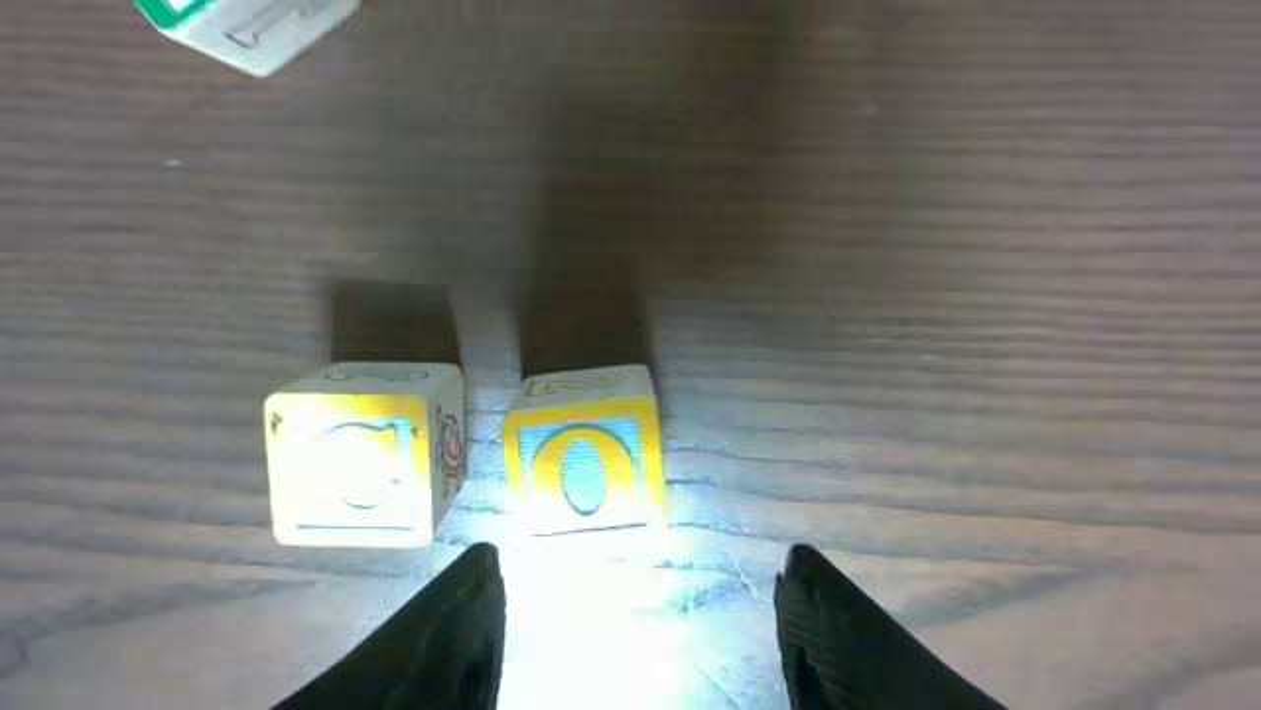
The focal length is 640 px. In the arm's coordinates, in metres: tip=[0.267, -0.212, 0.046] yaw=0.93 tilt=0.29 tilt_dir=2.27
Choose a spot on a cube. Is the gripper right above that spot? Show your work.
Cube: at (365, 423)
Going straight down, the gripper lands at: (620, 509)
Error right in the picture ≈ -0.046 m
Error up in the picture ≈ 0.017 m
Picture right, in the arm's axes = (cos(yaw), sin(yaw)) = (cos(0.93), sin(0.93)) = (0.598, 0.802)
Picture up, in the arm's axes = (-sin(yaw), cos(yaw)) = (-0.802, 0.598)
Move = error right · picture right + error up · picture up = -0.046 · (0.598, 0.802) + 0.017 · (-0.802, 0.598) = (-0.041, -0.027) m
Target = tip + move = (0.267, -0.212) + (-0.041, -0.027) = (0.226, -0.239) m
Distance to move = √((-0.041)² + (-0.027)²) = 0.049 m
Lined up (within 0.02 m)? 0.049 ≥ 0.02, so no
